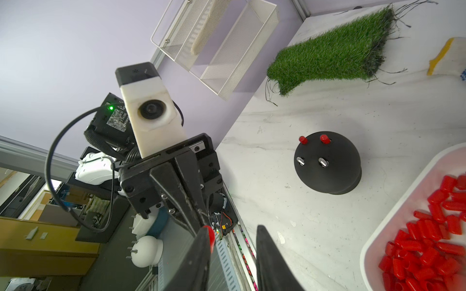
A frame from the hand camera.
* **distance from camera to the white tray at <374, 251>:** 25.2 centimetres
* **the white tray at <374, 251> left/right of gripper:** Right
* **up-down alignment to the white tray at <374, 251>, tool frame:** 16.5 centimetres down
